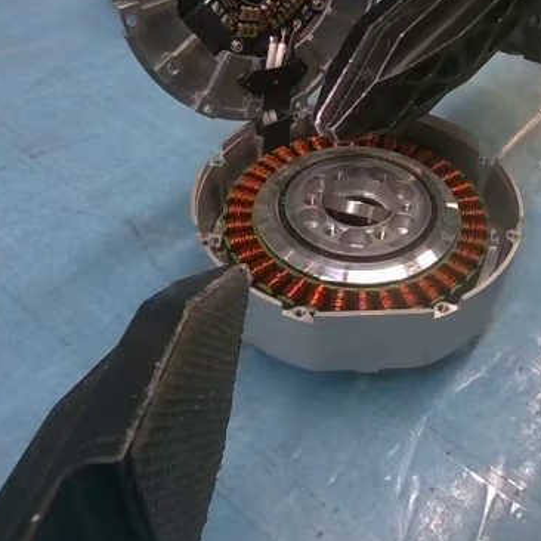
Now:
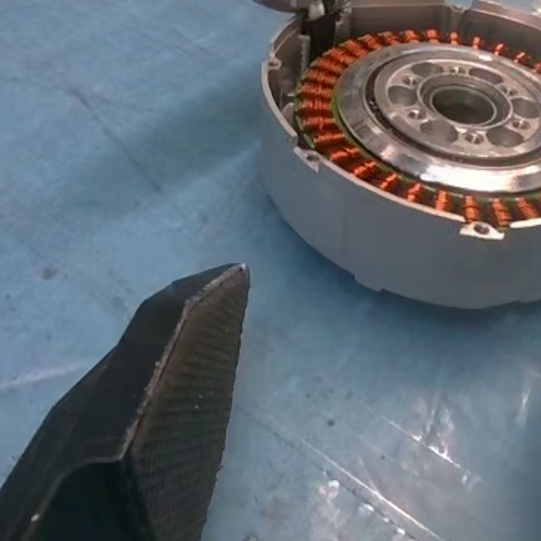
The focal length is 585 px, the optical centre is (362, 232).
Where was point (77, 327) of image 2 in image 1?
hidden
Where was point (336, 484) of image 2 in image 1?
out of view
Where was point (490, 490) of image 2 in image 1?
out of view
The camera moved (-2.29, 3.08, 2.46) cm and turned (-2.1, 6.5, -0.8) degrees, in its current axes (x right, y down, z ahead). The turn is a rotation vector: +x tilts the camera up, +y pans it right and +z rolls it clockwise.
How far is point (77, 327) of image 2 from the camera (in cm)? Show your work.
In image 1: hidden, so can't triangulate
Depth by eye ~ 12.7 cm
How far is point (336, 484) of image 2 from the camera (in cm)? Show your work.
In image 1: out of view, so can't triangulate
Depth by eye ~ 10.8 cm
